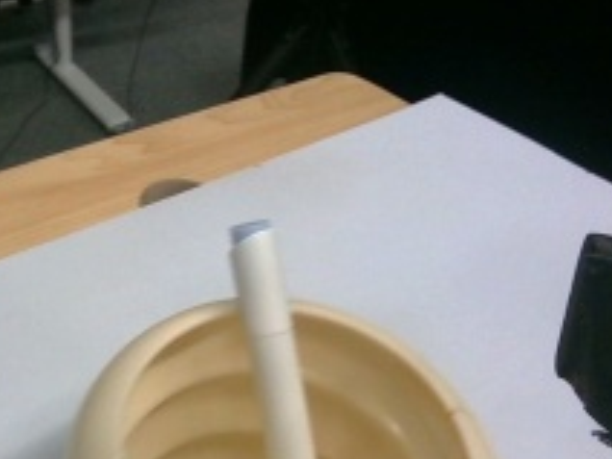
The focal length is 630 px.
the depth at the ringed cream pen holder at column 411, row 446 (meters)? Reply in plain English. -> Seen from the camera, the ringed cream pen holder at column 411, row 446 lies at a depth of 0.176 meters.
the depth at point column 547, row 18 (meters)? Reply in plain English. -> Seen from the camera, point column 547, row 18 lies at a depth of 0.887 meters.
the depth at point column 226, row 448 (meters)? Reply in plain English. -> Seen from the camera, point column 226, row 448 lies at a depth of 0.201 meters.
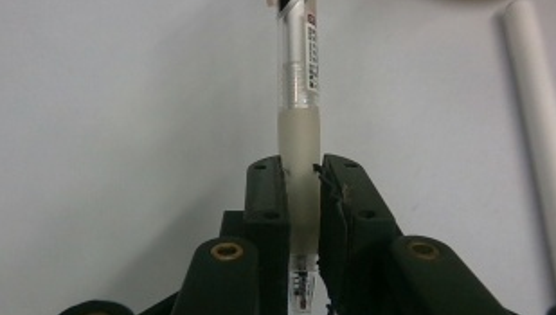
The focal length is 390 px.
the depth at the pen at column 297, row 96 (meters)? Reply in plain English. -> Seen from the camera, the pen at column 297, row 96 lies at a depth of 0.091 meters.
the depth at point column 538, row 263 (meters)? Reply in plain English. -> Seen from the camera, point column 538, row 263 lies at a depth of 0.155 meters.
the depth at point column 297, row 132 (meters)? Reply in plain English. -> Seen from the camera, point column 297, row 132 lies at a depth of 0.090 meters.
